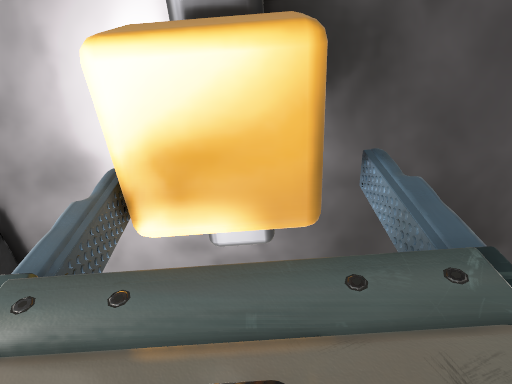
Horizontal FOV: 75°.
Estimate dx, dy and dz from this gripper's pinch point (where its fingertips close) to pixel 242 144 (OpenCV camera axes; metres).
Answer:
(-0.001, -0.010, -0.039)

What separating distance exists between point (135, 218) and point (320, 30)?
10.2 cm

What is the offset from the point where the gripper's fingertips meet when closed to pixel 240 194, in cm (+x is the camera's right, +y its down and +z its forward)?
(-0.2, 0.9, -2.8)

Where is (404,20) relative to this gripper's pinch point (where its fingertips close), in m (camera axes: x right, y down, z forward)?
(0.091, -0.092, 0.031)

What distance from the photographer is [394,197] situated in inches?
4.87

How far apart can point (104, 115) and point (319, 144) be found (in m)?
0.079

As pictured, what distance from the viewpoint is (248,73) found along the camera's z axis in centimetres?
11.2

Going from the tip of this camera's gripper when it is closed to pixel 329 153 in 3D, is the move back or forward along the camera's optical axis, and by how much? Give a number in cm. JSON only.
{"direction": "forward", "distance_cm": 7.4}

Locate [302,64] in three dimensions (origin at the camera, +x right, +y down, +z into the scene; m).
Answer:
(0.015, -0.042, 0.110)

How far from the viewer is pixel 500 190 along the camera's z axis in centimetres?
25.7

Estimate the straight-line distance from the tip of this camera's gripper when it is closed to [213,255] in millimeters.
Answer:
139

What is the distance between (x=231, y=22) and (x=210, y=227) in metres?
0.080

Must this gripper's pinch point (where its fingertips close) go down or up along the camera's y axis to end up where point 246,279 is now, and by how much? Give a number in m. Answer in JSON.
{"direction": "down", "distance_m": 0.027}

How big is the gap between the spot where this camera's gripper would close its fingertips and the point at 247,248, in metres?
0.130

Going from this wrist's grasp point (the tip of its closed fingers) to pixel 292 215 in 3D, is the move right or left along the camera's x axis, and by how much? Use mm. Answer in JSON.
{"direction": "right", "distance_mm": 20}

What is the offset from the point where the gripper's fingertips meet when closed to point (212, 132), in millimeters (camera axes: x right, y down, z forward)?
(-11, -14, -42)

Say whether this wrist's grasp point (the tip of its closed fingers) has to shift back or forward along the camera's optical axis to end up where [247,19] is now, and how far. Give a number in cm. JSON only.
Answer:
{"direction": "back", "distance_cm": 4.7}

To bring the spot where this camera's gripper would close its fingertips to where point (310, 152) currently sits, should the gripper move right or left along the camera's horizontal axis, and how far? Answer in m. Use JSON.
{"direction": "right", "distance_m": 0.025}

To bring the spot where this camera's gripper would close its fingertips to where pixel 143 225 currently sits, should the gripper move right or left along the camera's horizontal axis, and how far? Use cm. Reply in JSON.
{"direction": "left", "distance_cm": 4.4}

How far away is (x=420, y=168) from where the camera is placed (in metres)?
0.245
